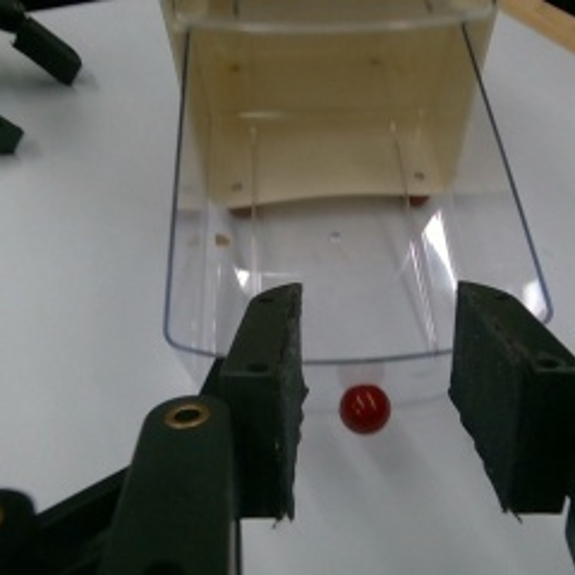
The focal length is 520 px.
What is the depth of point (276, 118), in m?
0.304
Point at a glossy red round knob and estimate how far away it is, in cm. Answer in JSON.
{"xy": [365, 406], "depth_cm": 16.7}
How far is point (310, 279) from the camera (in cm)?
25.1
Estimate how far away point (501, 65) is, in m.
0.386
